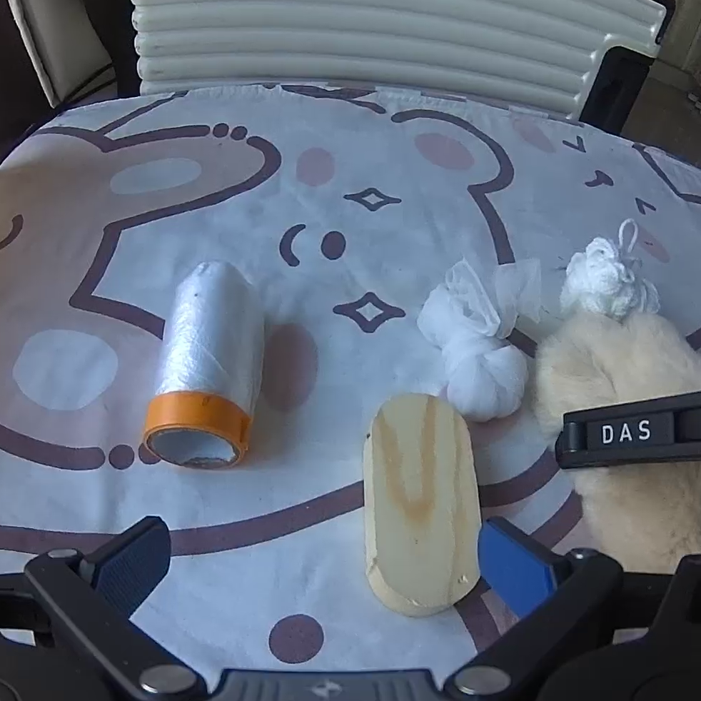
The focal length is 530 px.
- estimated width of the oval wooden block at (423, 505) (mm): 47
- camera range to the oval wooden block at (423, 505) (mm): 206
